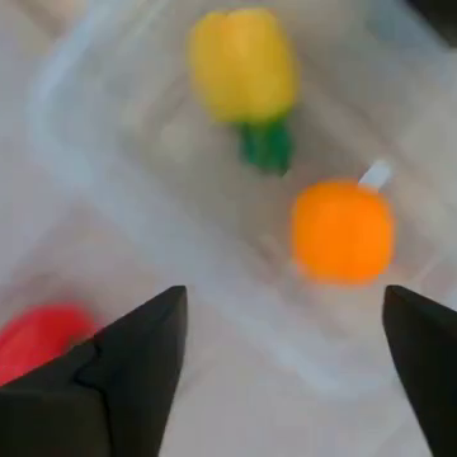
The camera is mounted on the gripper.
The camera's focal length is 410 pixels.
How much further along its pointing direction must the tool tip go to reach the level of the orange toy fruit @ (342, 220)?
8.7 cm

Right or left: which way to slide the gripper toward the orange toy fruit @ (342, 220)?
Right

